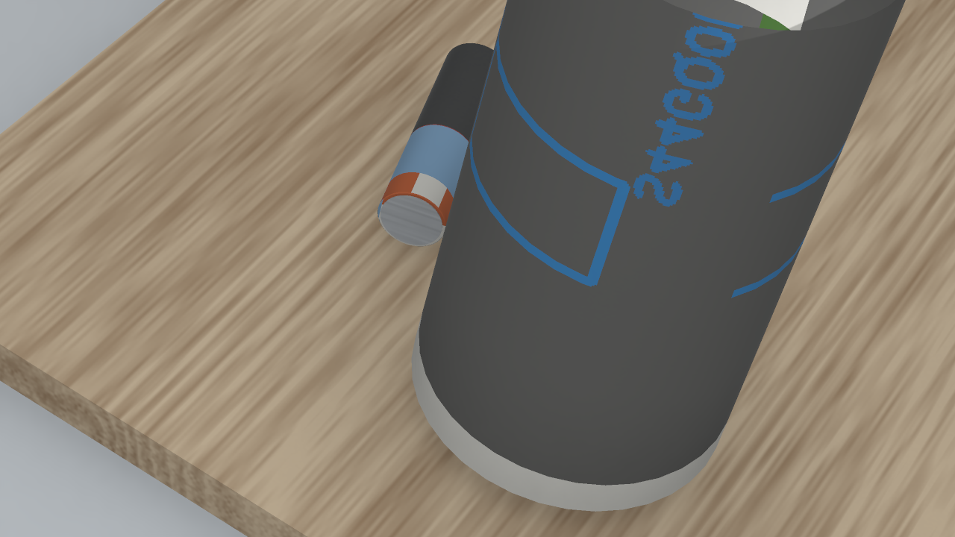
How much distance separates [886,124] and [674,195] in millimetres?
172

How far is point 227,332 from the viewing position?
0.477 meters

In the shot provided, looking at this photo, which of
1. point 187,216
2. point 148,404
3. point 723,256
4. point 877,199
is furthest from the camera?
point 877,199

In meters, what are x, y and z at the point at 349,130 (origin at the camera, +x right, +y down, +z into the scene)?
(-0.027, -0.029, 0.521)

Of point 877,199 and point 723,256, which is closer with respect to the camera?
point 723,256

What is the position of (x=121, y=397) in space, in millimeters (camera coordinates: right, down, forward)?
(-66, 24, 461)

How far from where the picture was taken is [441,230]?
0.496 meters

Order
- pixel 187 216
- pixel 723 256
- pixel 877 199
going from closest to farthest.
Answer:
pixel 723 256
pixel 187 216
pixel 877 199

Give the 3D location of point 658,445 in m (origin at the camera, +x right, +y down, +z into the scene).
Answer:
(0.032, 0.032, 0.446)

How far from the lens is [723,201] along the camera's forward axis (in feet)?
1.309

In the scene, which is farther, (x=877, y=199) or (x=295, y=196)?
(x=877, y=199)

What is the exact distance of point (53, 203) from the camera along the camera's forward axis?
491 millimetres

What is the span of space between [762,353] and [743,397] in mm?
14

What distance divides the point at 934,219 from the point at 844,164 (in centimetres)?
2.3

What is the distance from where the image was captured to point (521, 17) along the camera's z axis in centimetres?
40.0

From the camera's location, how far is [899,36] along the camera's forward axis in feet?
1.902

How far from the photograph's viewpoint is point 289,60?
0.533 m

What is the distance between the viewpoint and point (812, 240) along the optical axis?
0.527 m

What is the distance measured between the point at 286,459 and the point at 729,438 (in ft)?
0.288

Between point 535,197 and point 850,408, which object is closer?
point 535,197

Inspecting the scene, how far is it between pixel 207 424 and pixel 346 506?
0.031m

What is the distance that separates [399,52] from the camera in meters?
0.541

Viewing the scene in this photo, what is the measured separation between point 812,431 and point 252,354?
111 mm
